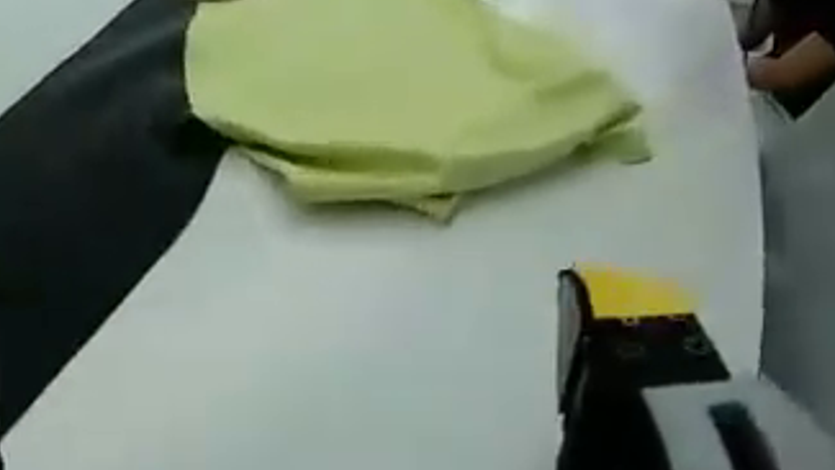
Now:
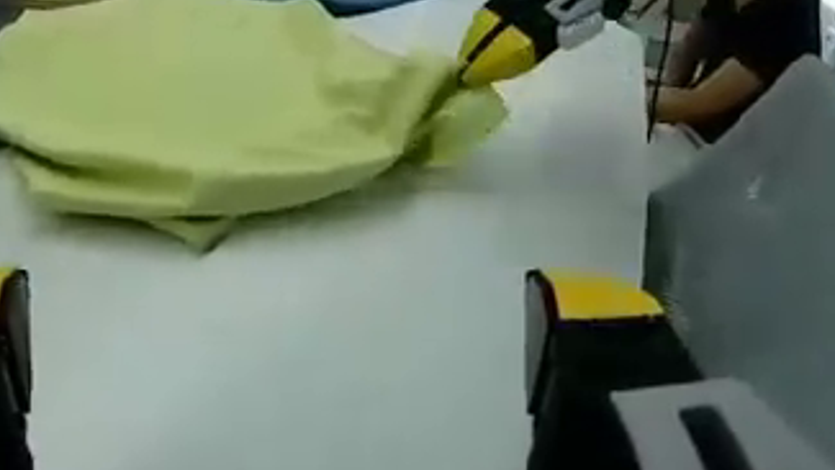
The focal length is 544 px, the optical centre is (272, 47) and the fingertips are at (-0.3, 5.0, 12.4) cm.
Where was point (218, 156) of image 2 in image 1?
[442, 137]
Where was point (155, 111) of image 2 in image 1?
[363, 98]
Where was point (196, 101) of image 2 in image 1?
[395, 86]
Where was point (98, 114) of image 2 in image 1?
[314, 104]
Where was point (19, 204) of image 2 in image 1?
[267, 196]
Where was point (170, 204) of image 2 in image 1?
[419, 184]
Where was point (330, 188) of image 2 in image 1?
[539, 161]
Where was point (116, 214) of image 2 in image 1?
[368, 198]
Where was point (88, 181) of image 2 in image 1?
[327, 169]
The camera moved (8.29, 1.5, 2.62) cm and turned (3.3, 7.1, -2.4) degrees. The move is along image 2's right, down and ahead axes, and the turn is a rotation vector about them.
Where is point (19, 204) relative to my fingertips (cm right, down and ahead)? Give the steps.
Same point in image 1: (267, 196)
Lens distortion: too large to triangulate
Depth by eye ≈ 23.1 cm
Right of the camera ≈ -12.1 cm
Down from the camera ≈ 7.5 cm
From the fingertips = (right, down, depth) − fingertips = (-12.1, 7.5, 23.1) − (-0.3, 5.0, 12.4) = (-11.8, 2.5, 10.7) cm
If I closed now, would that point be between the fingertips? no
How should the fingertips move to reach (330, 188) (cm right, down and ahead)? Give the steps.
Same point in image 1: (539, 161)
Lens distortion: too large to triangulate
Depth by eye ≈ 26.2 cm
Right of the camera ≈ 2.9 cm
Down from the camera ≈ 7.0 cm
From the fingertips = (right, down, depth) − fingertips = (2.9, 7.0, 26.2) − (-0.3, 5.0, 12.4) = (3.2, 2.0, 13.8) cm
If I closed now, would that point be between the fingertips? no
